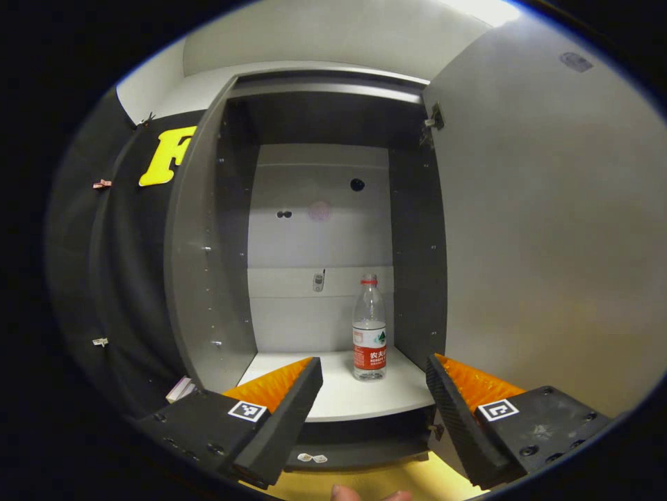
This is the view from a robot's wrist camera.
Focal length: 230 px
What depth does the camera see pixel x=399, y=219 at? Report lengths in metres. 0.509 m
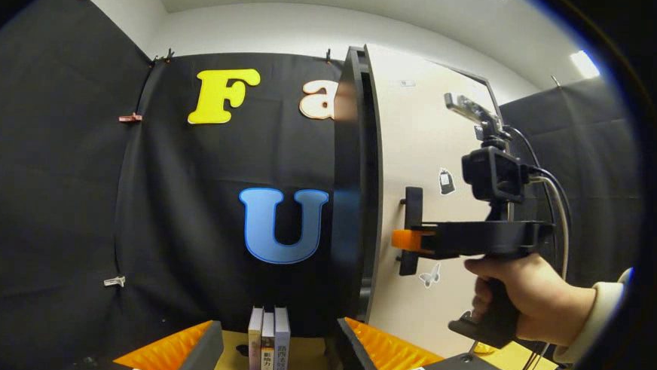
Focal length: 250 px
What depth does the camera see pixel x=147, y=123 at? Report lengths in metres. 0.717 m
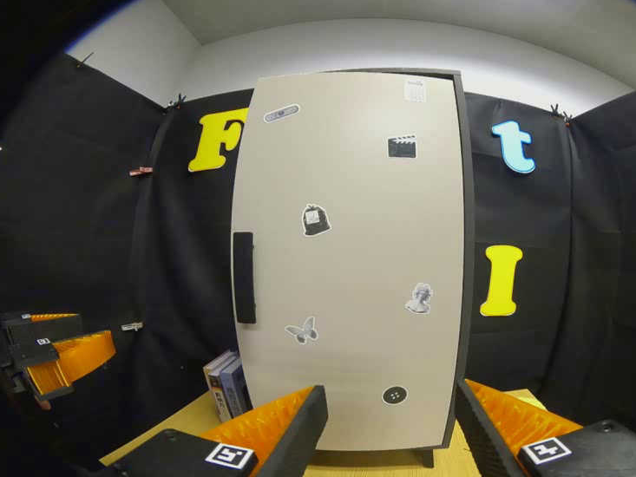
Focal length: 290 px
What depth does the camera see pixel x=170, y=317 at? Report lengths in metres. 0.826 m
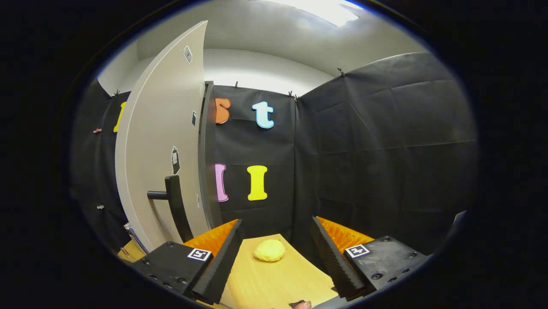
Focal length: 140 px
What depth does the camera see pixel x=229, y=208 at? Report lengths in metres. 0.250 m
